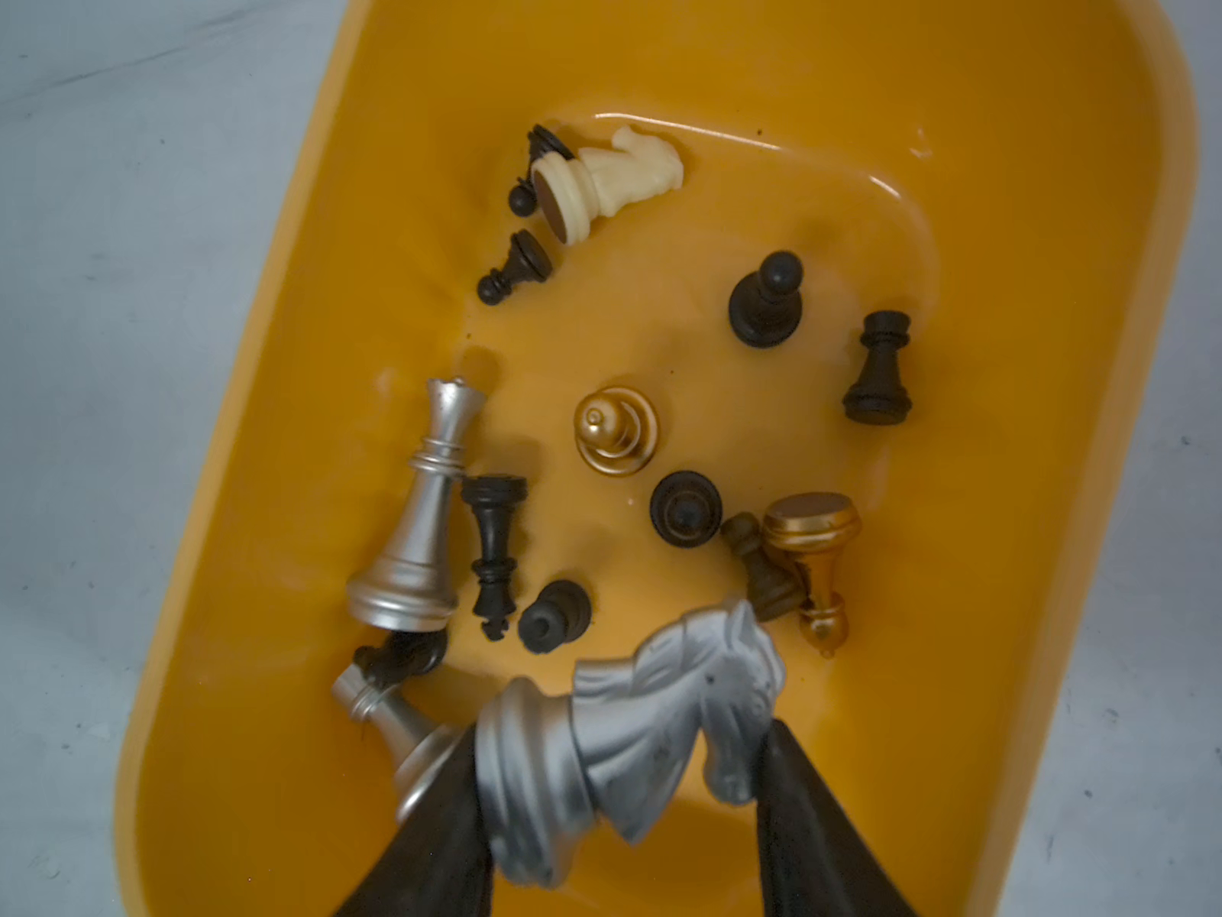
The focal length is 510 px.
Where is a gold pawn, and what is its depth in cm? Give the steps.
Pixel: (618, 432)
Opposite edges: (575, 430), (658, 430)
Size in pixels = 658 - 575 = 83 px
Physical size: about 2.4 cm
Depth = focal length * physical size / size in pixels = 510 * 2.4 / 83 = 14.7 cm
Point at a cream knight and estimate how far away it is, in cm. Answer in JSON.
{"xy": [612, 178], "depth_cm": 15.0}
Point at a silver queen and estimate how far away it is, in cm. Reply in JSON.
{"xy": [423, 524], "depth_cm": 14.7}
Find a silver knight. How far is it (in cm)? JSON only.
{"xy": [629, 730], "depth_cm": 8.1}
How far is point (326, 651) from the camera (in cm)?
14.5
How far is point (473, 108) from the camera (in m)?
0.14
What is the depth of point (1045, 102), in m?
0.11
